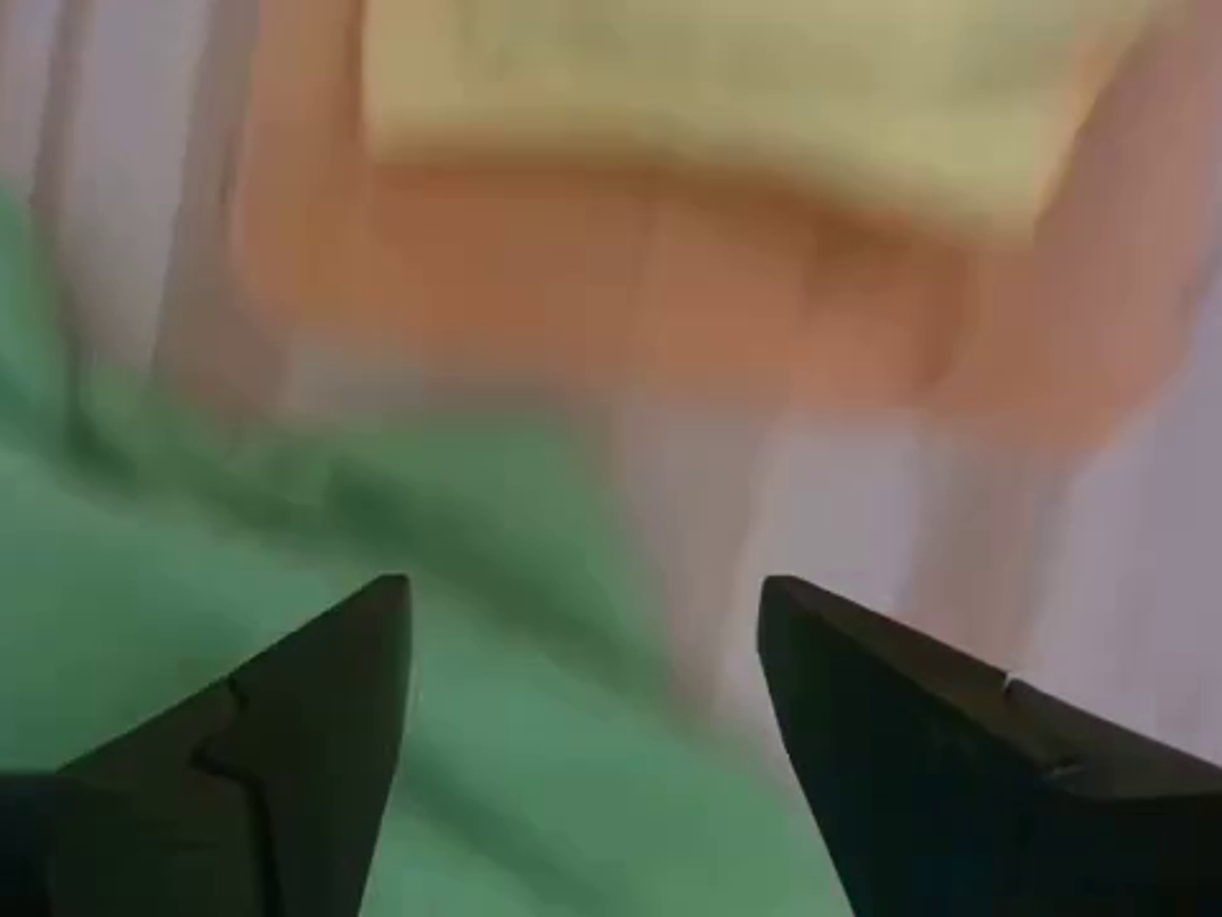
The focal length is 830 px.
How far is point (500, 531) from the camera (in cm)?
23.5
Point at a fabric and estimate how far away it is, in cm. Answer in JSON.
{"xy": [609, 281], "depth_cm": 22.9}
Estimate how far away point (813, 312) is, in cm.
22.6
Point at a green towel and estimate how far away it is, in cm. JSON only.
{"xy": [133, 538], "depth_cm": 22.5}
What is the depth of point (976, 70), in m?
0.17
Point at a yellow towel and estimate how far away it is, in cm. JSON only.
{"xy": [907, 103], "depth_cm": 17.3}
